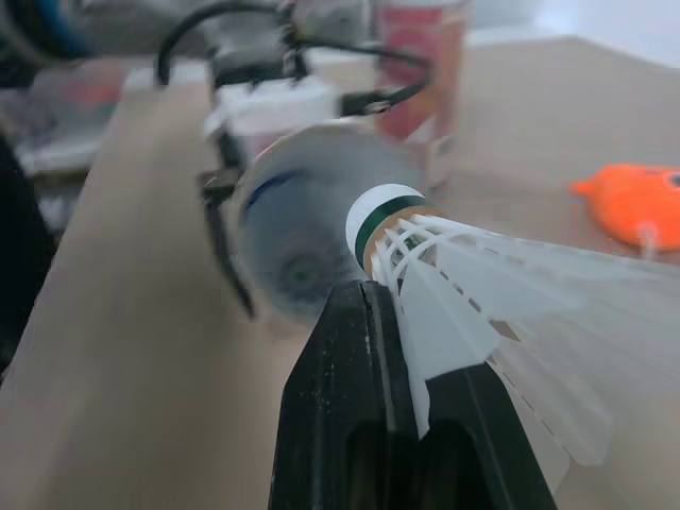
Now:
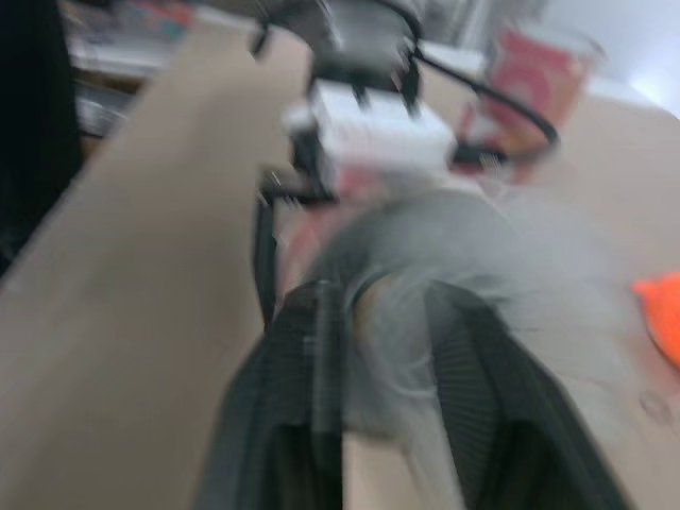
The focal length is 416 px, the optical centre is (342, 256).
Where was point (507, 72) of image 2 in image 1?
[395, 40]
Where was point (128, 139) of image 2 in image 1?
[85, 208]
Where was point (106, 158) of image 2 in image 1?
[70, 230]
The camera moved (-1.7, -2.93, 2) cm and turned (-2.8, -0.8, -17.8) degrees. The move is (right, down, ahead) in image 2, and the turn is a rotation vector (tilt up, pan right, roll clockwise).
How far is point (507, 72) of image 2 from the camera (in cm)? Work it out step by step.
In image 1: (395, 40)
Lens distortion: small
Corrected for the turn = (395, 40) rotated by (2.8, 0.8, 17.8) degrees = (471, 42)
Parallax in x = 471 - 507 = -36 px
Pixels from centre = 471 - 342 = 129 px
Depth = (focal length · move right - pixels from centre · move ahead) / parallax = (416 · (-1.7) - 129 · 2) / (-36) = (-707.2 - 258) / (-36) = -965.2 / (-36) = 26.8 cm
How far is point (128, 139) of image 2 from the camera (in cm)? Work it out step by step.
In image 1: (85, 208)
Lens distortion: small
Corrected for the turn = (85, 208) rotated by (2.8, 0.8, 17.8) degrees = (120, 112)
Parallax in y = 112 - 139 = -27 px
Pixels from centre = 112 - 256 = -144 px
Depth = (focal length · move down - pixels from centre · move ahead) / parallax = (416 · (-2.93) - (-144) · 2) / (-27) = (-1218.88 - (-288)) / (-27) = -930.88 / (-27) = 34.5 cm
